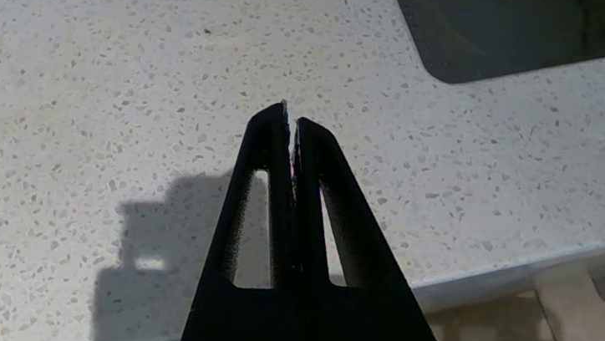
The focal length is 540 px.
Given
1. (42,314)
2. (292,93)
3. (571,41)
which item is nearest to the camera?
(42,314)

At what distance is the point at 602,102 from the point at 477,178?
3.58 inches

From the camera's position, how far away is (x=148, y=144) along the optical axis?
278mm

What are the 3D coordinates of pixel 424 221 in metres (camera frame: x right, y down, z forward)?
(0.060, 0.025, 0.282)

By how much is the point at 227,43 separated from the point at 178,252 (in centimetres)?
12.3

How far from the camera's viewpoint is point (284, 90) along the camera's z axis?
0.984ft

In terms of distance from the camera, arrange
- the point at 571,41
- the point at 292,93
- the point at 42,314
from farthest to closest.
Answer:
the point at 571,41, the point at 292,93, the point at 42,314

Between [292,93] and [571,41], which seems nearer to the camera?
[292,93]

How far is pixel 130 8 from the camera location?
307 millimetres

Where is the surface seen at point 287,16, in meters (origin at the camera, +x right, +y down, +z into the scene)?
(-0.009, -0.090, 0.319)

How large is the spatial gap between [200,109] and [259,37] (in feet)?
0.19

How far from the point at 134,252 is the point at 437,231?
0.487 ft

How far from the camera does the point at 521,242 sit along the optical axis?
0.28 metres

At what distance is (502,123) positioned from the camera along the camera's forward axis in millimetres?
309

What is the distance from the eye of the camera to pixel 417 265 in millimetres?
273

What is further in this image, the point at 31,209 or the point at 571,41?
the point at 571,41

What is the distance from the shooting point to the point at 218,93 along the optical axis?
0.29 metres

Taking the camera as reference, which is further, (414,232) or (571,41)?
(571,41)

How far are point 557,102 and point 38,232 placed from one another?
28.4 cm

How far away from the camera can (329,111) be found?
0.30 m

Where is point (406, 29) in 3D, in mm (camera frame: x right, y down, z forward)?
(60, -82, 327)

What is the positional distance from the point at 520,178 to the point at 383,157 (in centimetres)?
7.1

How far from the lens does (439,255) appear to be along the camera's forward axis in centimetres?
27.7
